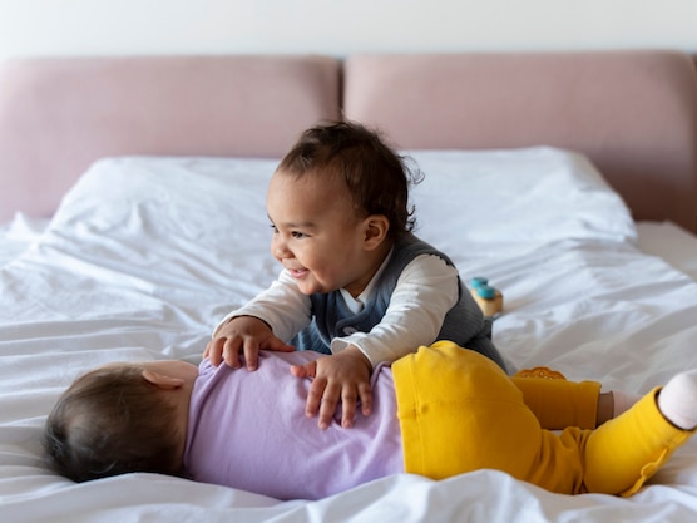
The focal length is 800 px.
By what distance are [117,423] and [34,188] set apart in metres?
1.57

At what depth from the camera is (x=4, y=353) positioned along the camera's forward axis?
1.28 metres

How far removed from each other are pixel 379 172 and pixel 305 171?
11cm

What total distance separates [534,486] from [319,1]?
1.80 meters

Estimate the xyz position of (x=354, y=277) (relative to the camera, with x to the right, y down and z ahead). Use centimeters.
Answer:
(1, 2, 115)

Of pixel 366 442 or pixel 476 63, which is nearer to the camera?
pixel 366 442

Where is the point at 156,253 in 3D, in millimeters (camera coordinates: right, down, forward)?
(-430, -17, 1787)

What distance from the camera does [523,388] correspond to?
3.53 ft

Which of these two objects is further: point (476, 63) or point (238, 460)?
point (476, 63)

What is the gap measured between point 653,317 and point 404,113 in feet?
3.27

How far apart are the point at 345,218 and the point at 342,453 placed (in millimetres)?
320

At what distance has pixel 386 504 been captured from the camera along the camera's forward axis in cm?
80

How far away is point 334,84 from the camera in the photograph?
7.48 ft

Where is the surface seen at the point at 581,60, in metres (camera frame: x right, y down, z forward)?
(0.64, -0.55, 2.21)

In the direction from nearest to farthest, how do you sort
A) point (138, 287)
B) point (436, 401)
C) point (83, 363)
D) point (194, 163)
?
point (436, 401)
point (83, 363)
point (138, 287)
point (194, 163)

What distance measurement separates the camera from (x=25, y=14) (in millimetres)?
2360

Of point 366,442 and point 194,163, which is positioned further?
point 194,163

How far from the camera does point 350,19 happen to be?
235 cm

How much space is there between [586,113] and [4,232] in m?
1.60

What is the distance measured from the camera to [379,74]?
223 cm

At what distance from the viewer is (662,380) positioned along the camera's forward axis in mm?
1239

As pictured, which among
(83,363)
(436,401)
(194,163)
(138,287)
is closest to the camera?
(436,401)

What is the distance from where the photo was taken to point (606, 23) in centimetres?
231
